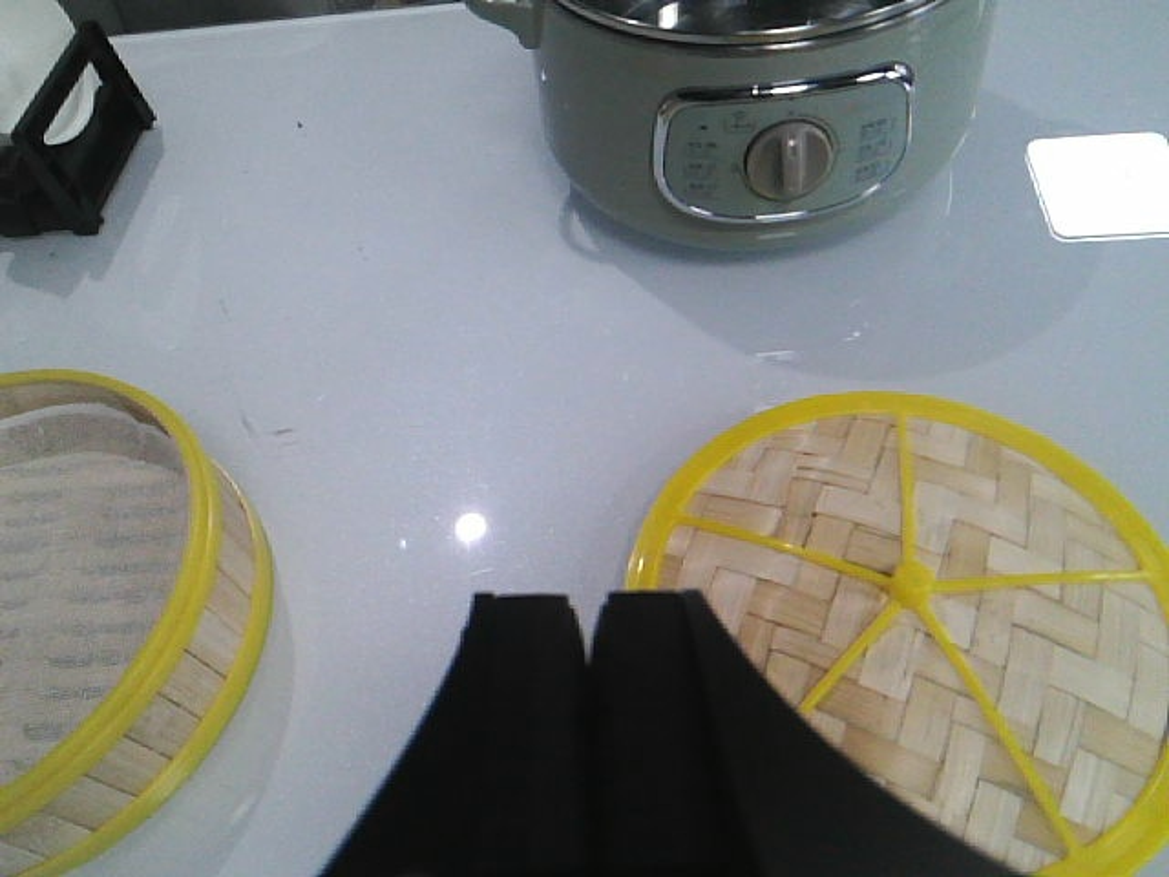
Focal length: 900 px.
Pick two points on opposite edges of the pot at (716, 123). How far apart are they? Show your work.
Physical span ≈ 22.0 cm
Edges: (545, 124), (967, 124)
Apparent span = 967 − 545 = 422 px
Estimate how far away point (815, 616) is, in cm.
34.5
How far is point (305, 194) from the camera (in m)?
0.581
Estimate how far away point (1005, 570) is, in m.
0.348
